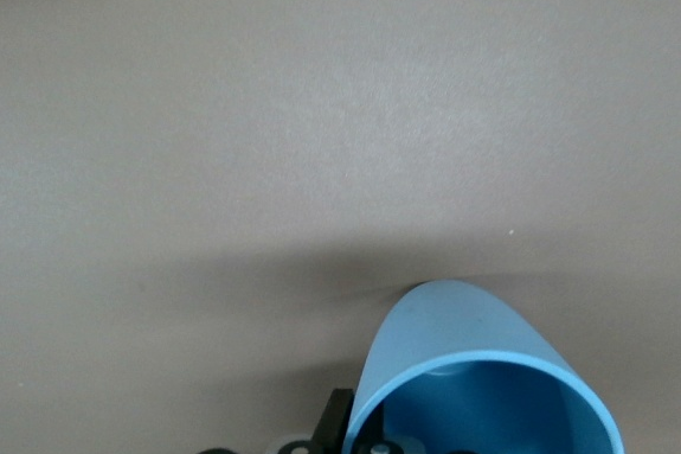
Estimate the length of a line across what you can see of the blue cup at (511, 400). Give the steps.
Real size ≈ 6.6 cm
Edge pixels: (356, 400), (600, 401)
Size in the image = √((600 − 356)² + (401 − 400)²) = 244 px
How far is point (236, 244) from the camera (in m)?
0.219
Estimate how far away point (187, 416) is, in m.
0.233
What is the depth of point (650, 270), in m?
0.222
